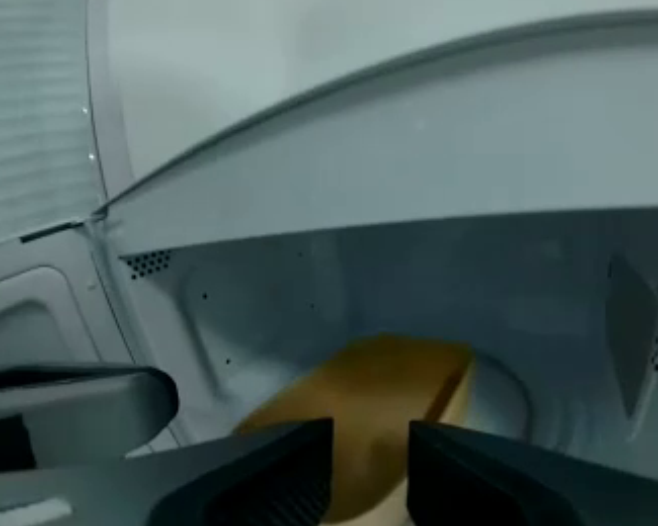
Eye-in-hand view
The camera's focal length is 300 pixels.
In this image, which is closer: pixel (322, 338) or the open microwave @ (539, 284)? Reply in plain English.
Of pixel (322, 338) and the open microwave @ (539, 284), nearest the camera position is the open microwave @ (539, 284).
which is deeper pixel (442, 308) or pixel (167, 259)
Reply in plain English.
Of the pair pixel (442, 308) and pixel (167, 259), the one farther out is pixel (442, 308).
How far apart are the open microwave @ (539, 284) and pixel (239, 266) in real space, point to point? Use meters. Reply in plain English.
The direct distance between the open microwave @ (539, 284) and pixel (239, 266) works out to 0.282 meters.
